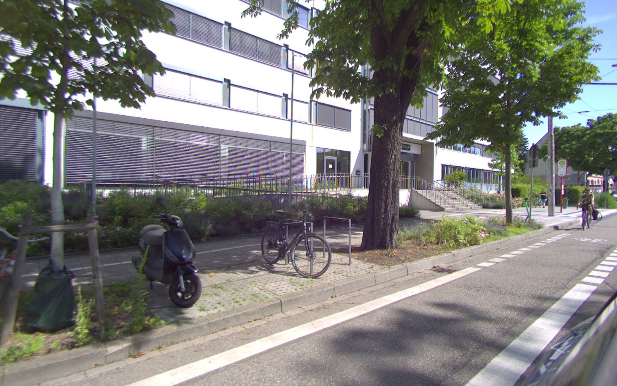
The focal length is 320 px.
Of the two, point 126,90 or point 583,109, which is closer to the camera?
point 126,90

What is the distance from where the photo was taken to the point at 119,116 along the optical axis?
1420 cm

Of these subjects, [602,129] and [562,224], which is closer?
[562,224]

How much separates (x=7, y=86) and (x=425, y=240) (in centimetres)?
845

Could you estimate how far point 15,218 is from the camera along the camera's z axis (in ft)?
21.4

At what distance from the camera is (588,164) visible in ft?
109

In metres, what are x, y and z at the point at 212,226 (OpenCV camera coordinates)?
(-2.55, 1.00, 8.82)

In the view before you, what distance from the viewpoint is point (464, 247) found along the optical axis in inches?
316

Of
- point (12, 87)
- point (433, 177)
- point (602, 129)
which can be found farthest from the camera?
point (602, 129)

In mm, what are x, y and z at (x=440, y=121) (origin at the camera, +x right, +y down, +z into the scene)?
(6418, -3083, 15012)

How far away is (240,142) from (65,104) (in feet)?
48.7

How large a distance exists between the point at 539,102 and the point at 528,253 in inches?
312

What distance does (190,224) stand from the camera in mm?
8434

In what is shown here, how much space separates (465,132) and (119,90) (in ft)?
40.5

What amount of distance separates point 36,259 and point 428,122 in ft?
100

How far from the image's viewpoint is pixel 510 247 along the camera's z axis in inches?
352

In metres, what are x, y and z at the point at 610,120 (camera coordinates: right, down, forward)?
(29.65, -6.39, 30.88)

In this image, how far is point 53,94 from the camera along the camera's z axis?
3.41 meters

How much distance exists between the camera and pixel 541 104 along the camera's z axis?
13.0 m

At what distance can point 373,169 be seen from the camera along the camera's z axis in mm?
7225

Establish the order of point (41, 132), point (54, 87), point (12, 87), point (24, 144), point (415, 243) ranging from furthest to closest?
1. point (41, 132)
2. point (24, 144)
3. point (415, 243)
4. point (54, 87)
5. point (12, 87)

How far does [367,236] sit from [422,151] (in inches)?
917

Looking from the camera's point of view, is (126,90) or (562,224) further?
(562,224)
